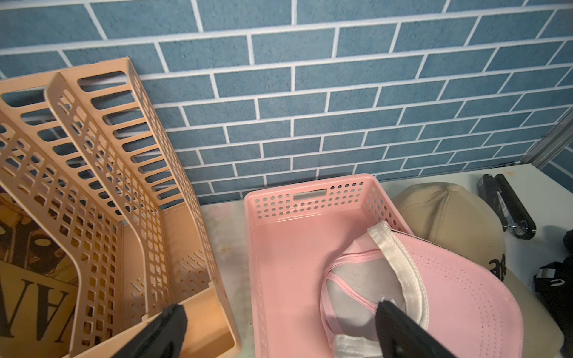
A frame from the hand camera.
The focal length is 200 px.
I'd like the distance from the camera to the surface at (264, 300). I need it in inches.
12.8 inches.
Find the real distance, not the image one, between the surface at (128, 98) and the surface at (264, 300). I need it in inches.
14.0 inches.
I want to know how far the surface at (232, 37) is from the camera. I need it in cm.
27.0 centimetres.
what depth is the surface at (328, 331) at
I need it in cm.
28.7 centimetres.
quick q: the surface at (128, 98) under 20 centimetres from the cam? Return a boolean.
False
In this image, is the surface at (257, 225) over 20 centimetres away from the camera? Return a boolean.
True
